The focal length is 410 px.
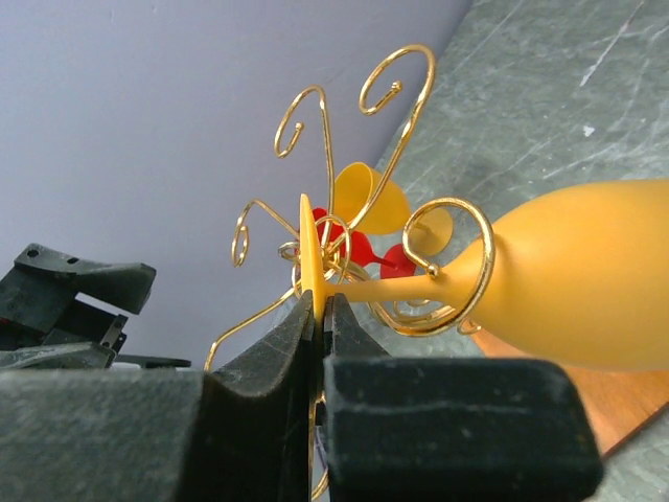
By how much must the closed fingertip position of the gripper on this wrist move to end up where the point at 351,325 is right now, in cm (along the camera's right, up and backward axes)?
(0.5, -0.3, 4.5)

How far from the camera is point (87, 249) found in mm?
641

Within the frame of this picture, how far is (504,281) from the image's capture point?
0.504 feet

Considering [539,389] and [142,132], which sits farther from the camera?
[142,132]

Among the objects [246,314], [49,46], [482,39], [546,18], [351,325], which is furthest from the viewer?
[246,314]

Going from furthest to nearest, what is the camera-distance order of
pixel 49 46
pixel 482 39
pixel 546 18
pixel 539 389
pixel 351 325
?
pixel 482 39, pixel 546 18, pixel 49 46, pixel 351 325, pixel 539 389

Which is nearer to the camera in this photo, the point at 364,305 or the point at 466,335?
the point at 466,335

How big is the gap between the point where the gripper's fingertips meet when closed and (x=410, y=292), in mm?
32

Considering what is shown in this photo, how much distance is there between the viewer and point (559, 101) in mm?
508

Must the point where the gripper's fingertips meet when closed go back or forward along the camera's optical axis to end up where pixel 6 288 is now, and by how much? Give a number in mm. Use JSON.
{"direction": "forward", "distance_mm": 158}

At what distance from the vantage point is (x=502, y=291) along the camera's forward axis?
0.154 meters

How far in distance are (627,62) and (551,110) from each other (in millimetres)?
88

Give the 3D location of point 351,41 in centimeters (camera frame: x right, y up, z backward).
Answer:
(1.5, 32.9, -65.2)

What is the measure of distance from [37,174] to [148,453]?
0.682m

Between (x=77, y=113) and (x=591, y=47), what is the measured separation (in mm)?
665

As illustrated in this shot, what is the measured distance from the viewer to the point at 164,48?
553 millimetres

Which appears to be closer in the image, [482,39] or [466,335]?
[466,335]

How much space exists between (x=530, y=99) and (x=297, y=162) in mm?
374

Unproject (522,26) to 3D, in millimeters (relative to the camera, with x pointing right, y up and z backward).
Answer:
(259, 318, -585)

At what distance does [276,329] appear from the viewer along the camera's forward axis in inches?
4.02

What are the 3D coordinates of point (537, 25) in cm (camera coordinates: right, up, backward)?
(27.2, 31.0, -56.6)

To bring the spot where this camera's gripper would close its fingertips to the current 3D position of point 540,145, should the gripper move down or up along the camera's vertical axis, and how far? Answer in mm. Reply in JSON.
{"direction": "up", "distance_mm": 145}

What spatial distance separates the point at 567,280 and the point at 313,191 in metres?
0.639

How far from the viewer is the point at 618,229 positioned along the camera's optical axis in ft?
0.460

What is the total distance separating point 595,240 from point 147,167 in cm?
62.2

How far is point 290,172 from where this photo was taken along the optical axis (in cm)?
71.9

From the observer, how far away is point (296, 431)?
62mm
